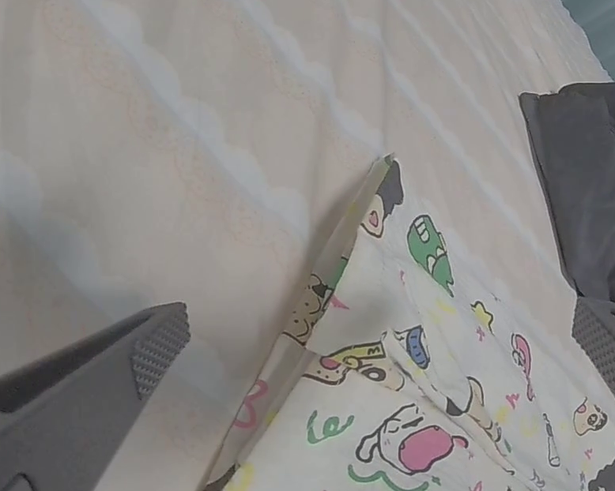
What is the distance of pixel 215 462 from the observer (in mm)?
148

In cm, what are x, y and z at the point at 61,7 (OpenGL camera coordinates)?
(-10.8, 8.9, -14.1)

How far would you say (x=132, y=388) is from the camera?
0.290 ft

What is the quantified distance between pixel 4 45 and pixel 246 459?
0.170 m

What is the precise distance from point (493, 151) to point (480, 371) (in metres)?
0.205

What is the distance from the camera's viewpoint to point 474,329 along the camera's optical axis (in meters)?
0.213

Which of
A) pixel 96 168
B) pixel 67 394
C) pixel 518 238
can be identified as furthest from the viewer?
pixel 518 238

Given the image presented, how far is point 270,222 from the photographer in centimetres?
18.5

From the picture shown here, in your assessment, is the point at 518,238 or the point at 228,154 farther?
the point at 518,238

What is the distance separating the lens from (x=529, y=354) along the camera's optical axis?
10.81 inches

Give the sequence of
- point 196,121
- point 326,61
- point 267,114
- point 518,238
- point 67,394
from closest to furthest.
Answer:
point 67,394 → point 196,121 → point 267,114 → point 326,61 → point 518,238

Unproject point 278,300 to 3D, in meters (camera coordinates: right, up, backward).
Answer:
(-0.012, -0.023, -0.179)

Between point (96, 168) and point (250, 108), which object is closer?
point (96, 168)

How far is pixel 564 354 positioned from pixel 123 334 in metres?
0.352

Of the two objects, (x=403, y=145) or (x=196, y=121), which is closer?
(x=196, y=121)

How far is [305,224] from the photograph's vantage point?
19.6cm

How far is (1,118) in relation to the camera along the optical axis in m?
0.126

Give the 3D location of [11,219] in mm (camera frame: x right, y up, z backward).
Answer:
(-97, 2, -125)

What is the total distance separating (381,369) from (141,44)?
0.540 ft

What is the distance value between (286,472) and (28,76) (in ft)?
0.550

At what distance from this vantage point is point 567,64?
60.0 cm

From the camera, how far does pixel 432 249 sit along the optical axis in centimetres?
22.3

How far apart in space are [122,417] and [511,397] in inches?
8.25
